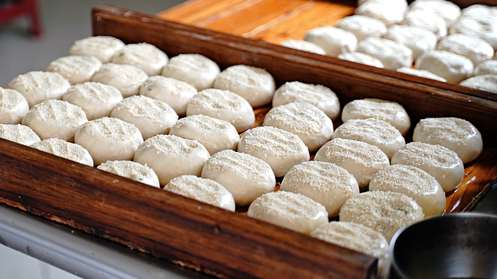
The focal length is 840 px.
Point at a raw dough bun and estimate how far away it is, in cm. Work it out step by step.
Pixel: (381, 211)
Endpoints: (339, 211), (422, 213)
Span in pixels = √((422 - 339)² + (213 - 211)²) = 83 px
True span ≈ 7.2 cm
Depth = focal length × true span / span in pixels = 840 × 7.2 / 83 = 72.9 cm
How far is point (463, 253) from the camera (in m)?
0.67
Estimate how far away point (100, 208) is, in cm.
70.8
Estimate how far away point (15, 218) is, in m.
0.74
